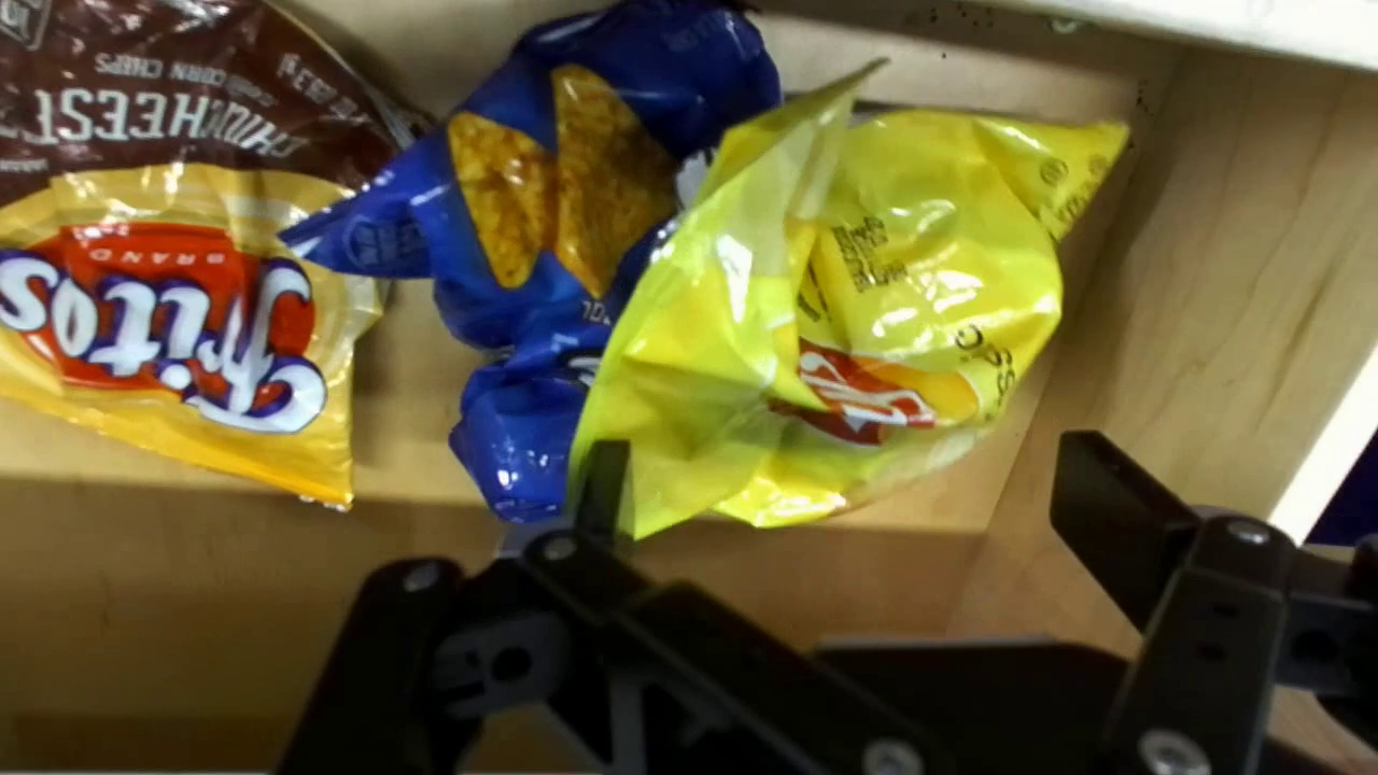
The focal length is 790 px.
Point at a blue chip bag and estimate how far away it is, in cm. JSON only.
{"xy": [519, 208], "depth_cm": 16.1}
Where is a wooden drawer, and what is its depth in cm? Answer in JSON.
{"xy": [179, 577], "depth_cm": 25.3}
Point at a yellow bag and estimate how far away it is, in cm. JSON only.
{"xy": [840, 321], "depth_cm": 16.7}
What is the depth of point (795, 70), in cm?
19.6
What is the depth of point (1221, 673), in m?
0.082
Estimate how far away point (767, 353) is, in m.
0.149
